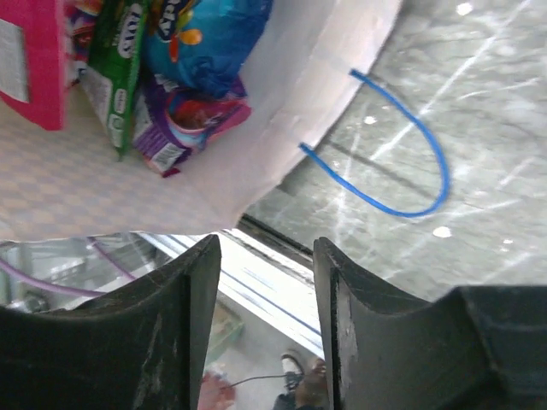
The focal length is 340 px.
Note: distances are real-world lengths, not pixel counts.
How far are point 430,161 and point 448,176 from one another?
0.02 m

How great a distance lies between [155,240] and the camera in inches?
17.49

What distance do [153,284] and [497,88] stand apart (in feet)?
0.81

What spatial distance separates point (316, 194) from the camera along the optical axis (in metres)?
0.31

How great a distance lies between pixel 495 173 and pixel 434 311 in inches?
9.47

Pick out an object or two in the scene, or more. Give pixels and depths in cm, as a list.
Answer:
- loose handle (442, 162): 25.3 cm

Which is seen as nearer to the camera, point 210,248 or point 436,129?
point 210,248

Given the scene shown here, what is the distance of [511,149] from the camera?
23.0 centimetres

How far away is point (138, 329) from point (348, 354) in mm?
48

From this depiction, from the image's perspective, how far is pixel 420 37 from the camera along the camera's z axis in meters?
0.24

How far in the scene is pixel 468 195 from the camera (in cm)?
24.9

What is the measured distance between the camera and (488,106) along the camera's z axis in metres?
0.23

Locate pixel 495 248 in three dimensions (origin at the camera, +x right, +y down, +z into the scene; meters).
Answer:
(0.161, 0.035, 0.249)

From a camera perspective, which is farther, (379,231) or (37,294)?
(37,294)

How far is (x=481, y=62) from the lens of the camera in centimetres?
22.6

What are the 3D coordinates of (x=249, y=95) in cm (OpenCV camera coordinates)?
(-2.9, -10.3, 32.3)

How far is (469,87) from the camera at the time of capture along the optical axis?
0.23 meters

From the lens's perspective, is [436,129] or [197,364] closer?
[197,364]
